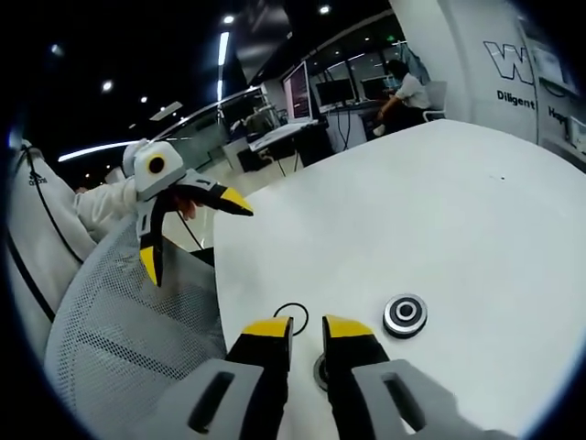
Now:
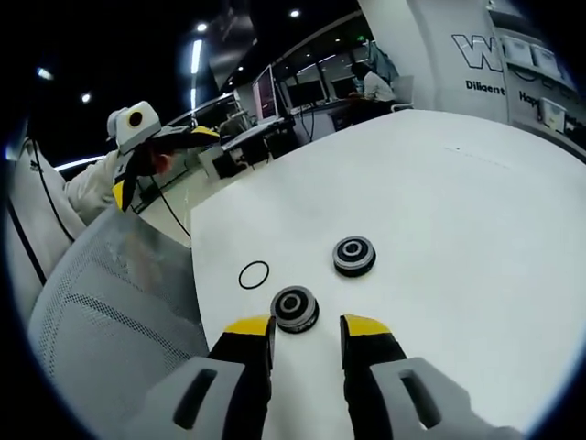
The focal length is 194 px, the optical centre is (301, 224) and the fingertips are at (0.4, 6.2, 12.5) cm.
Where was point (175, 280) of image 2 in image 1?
[196, 300]
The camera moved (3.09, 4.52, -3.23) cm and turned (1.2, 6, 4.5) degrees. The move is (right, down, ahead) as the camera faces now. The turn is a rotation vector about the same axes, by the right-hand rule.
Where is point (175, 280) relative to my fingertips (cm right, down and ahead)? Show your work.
Match in image 1: (196, 300)
Lens distortion: too large to triangulate
Depth ≈ 25.7 cm
Right of the camera ≈ -20.3 cm
Down from the camera ≈ 8.9 cm
From the fingertips = (right, down, depth) − fingertips = (-20.3, 8.9, 25.7) − (0.4, 6.2, 12.5) = (-20.7, 2.7, 13.2) cm
Between the fingers? no
